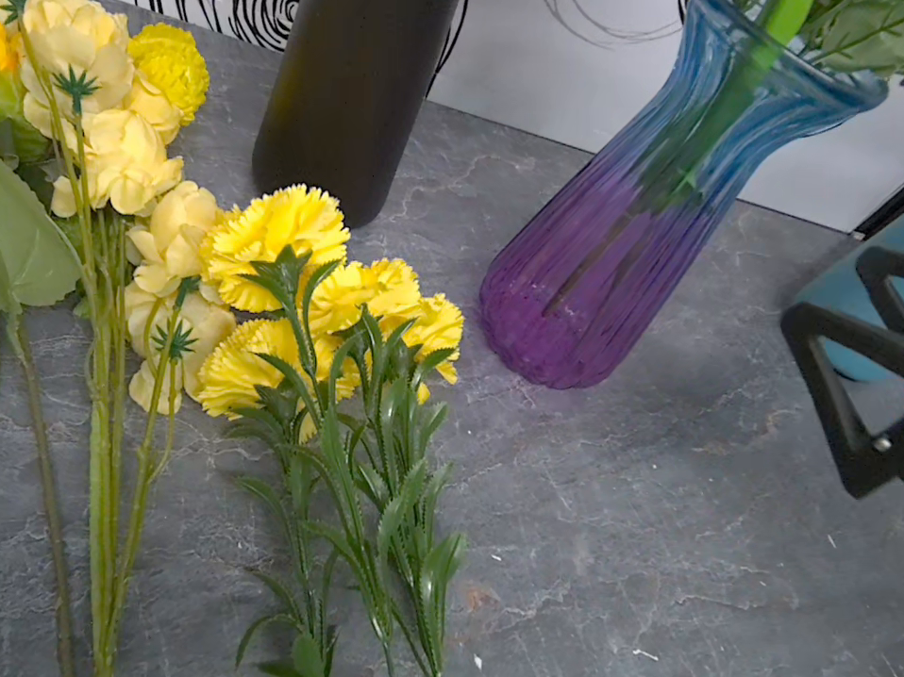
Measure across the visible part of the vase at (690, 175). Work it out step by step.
True span ≈ 21.2 cm
Edge pixels: (542, 384), (783, 46)
Apparent span = √((783 - 542)² + (384 - 46)²) = 415 px
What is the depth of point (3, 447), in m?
0.280
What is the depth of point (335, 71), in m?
0.355
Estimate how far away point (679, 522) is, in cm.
40.0
